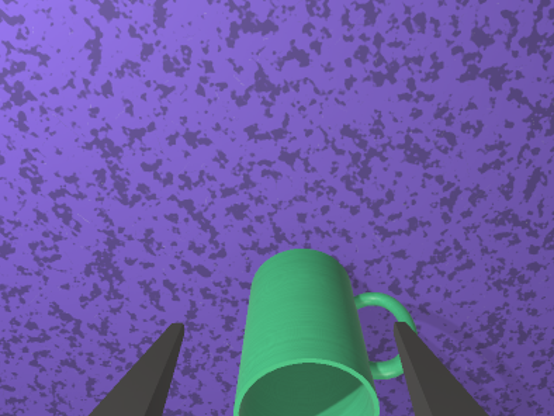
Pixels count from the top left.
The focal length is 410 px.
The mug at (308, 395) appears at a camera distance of 315 mm.
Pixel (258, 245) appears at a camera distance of 338 mm.
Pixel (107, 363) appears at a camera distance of 395 mm.
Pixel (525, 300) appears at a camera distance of 355 mm.
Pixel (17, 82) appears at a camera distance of 286 mm.
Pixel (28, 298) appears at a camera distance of 366 mm.
